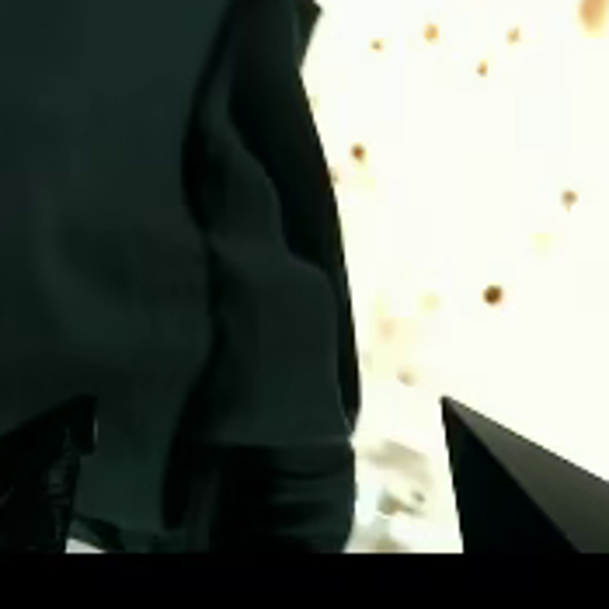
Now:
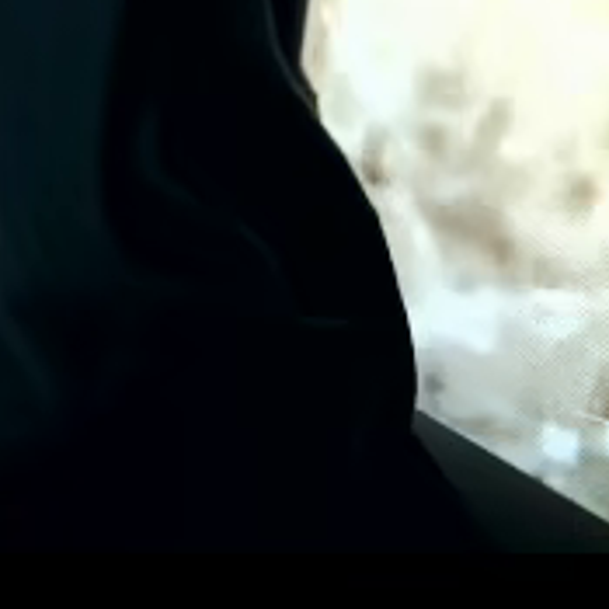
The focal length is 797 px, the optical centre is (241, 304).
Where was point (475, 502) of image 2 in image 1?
on the gripper
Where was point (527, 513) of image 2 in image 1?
on the gripper
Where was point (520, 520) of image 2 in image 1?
on the gripper
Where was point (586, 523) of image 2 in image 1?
on the gripper
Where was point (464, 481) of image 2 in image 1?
on the gripper
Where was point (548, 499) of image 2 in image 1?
on the gripper
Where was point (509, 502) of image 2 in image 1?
on the gripper
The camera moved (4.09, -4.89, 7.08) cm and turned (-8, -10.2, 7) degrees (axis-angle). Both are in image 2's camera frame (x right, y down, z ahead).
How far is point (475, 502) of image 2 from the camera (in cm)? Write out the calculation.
In image 1: it moves with the camera, so can't triangulate
Depth by eye ~ 11.9 cm
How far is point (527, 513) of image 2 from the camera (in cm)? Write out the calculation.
In image 1: it moves with the camera, so can't triangulate
Depth by eye ~ 11.3 cm
